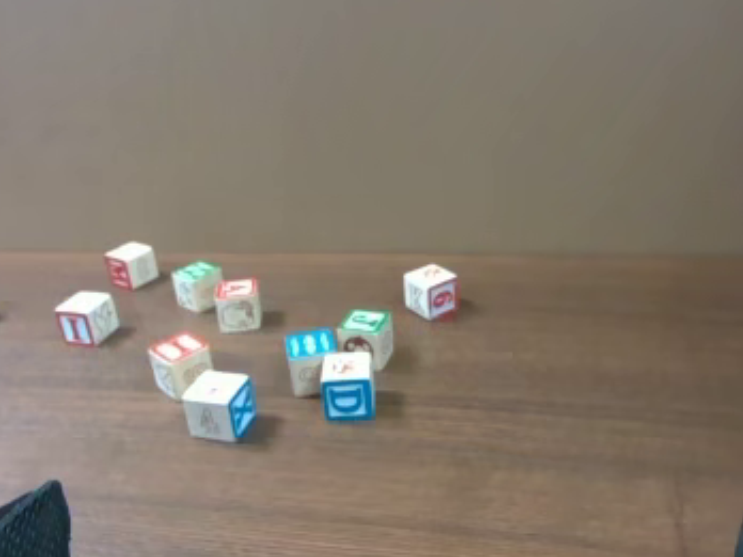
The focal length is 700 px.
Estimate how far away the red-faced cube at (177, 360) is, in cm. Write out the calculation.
True size ≈ 3.8 cm
Edge pixels: (157, 383), (198, 339)
Size in the image = √((198 - 157)² + (383 - 339)²) = 60 px
Distance from the camera = focal length · true size / size in the image = 700 · 3.8 / 60 = 44.3 cm
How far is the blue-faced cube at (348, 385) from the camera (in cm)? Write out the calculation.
True size ≈ 3.9 cm
Edge pixels: (348, 353), (348, 419)
Size in the image = 419 - 353 = 66 px
Distance from the camera = focal length · true size / size in the image = 700 · 3.9 / 66 = 41.4 cm
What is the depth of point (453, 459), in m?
0.379
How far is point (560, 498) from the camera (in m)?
0.347
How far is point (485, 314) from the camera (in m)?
0.527
